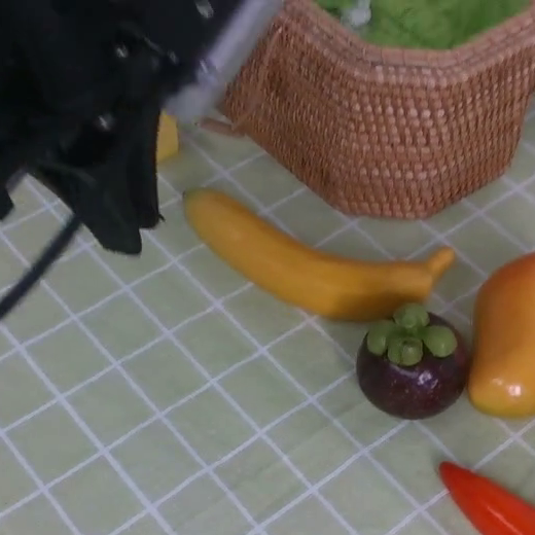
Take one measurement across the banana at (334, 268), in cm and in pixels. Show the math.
Physical size: about 15.8 cm
Edges: (199, 236), (430, 292)
Size in pixels = sqrt((430 - 199)^2 + (292 - 236)^2) = 238 px
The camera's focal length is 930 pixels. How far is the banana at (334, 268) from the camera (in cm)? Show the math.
Distance = focal length * physical size / size in pixels = 930 * 15.8 / 238 = 61.7 cm
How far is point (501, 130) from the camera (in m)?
0.635
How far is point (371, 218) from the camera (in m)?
0.660
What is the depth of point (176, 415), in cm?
56.0
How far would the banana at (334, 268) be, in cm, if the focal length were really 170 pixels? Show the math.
Distance = focal length * physical size / size in pixels = 170 * 15.8 / 238 = 11.3 cm
